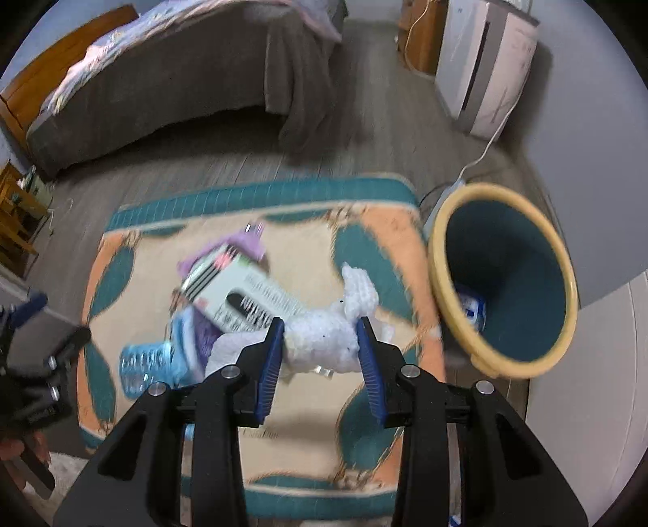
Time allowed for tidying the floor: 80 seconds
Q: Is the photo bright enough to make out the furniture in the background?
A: Yes, the room is lit well enough to see the furniture clearly.
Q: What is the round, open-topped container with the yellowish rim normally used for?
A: Holding rubbish
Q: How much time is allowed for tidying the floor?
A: The time allowed is 80 seconds.
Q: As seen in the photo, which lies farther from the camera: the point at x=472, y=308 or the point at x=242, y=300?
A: Farther: the point at x=472, y=308
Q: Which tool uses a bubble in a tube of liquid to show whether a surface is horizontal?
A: A spirit level
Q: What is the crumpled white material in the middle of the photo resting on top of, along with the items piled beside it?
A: A patterned rug or mat
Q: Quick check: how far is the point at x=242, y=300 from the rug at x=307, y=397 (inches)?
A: Best guess: 4.5 inches.
